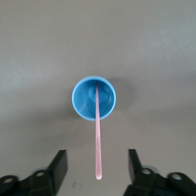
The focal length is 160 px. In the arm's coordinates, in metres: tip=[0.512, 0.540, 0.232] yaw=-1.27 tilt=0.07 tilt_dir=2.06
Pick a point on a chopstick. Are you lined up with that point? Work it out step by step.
Chopstick: pixel (98, 138)
Going straight down, the gripper lands at: (108, 110)
Gap right in the picture ≈ -0.007 m
Gap up in the picture ≈ -0.004 m
Picture right, in the arm's axes = (cos(yaw), sin(yaw)) = (cos(-1.27), sin(-1.27)) = (0.296, -0.955)
Picture up, in the arm's axes = (-sin(yaw), cos(yaw)) = (0.955, 0.296)
Move = gap right × picture right + gap up × picture up = -0.007 × (0.296, -0.955) + (-0.004) × (0.955, 0.296) = (-0.006, 0.006) m
Target = tip + move = (0.512, 0.540) + (-0.006, 0.006) = (0.506, 0.546) m
Distance to move = √((-0.006)² + 0.006²) = 0.008 m
Lined up (within 0.02 m)? 0.008 < 0.02, so yes
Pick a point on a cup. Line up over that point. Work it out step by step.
Cup: pixel (83, 100)
Going straight down, the gripper lands at: (108, 110)
Gap right in the picture ≈ -0.052 m
Gap up in the picture ≈ 0.034 m
Picture right, in the arm's axes = (cos(yaw), sin(yaw)) = (cos(-1.27), sin(-1.27)) = (0.296, -0.955)
Picture up, in the arm's axes = (-sin(yaw), cos(yaw)) = (0.955, 0.296)
Move = gap right × picture right + gap up × picture up = -0.052 × (0.296, -0.955) + 0.034 × (0.955, 0.296) = (0.017, 0.060) m
Target = tip + move = (0.512, 0.540) + (0.017, 0.060) = (0.529, 0.600) m
Distance to move = √(0.017² + 0.060²) = 0.062 m
Already lined up (within 0.02 m)? 0.062 ≥ 0.02, so no
